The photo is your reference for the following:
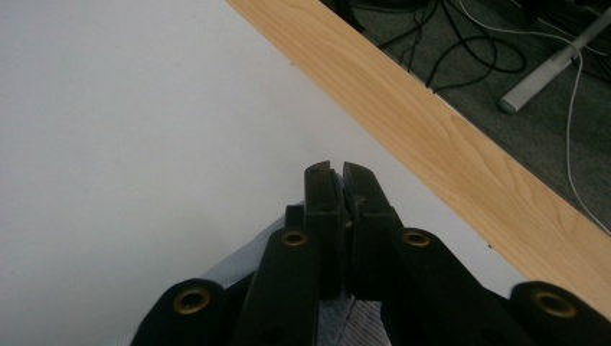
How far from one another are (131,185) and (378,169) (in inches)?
6.52

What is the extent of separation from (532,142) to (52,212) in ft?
4.369

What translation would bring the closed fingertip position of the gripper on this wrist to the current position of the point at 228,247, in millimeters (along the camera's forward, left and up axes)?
(76, 55, -36)

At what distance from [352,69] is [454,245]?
178 mm

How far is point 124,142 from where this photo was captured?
0.692 feet

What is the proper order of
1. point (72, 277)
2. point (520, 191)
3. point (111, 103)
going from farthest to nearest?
point (520, 191) → point (111, 103) → point (72, 277)

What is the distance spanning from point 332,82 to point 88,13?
212 millimetres

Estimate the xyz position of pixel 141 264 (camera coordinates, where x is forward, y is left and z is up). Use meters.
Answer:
(0.178, 0.093, -0.052)

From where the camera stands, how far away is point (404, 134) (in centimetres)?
26.6

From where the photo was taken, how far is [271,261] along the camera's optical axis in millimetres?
67

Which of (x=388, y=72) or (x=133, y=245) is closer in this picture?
(x=133, y=245)

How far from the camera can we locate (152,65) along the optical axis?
0.795 ft

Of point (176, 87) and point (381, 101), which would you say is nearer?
point (176, 87)

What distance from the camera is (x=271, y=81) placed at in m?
0.250

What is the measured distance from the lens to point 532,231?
239 mm

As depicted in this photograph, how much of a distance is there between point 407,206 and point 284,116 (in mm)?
111

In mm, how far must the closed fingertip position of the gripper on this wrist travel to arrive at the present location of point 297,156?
113

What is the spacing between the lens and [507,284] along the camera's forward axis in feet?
0.655

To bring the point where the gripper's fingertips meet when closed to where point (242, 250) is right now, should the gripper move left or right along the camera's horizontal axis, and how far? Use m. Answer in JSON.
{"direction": "left", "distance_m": 0.046}

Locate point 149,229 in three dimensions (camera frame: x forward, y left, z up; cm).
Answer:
(18.7, 9.3, -3.4)

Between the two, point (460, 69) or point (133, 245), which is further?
point (460, 69)

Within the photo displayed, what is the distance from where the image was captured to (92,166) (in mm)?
200

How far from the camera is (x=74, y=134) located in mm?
208

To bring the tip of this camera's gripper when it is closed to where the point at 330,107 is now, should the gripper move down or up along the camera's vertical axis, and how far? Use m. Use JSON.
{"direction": "up", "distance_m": 0.060}

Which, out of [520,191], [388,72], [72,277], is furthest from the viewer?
[388,72]

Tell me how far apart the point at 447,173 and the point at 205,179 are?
0.188m

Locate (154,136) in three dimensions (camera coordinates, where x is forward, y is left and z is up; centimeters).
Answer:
(21.6, 10.3, 2.6)
